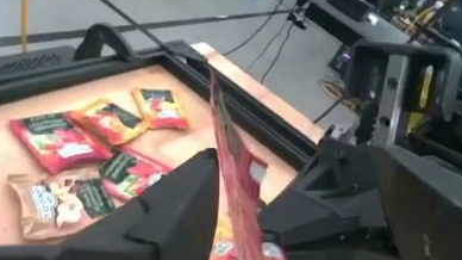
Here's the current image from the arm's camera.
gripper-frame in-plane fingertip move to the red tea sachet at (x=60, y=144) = left 198 mm; down 115 mm
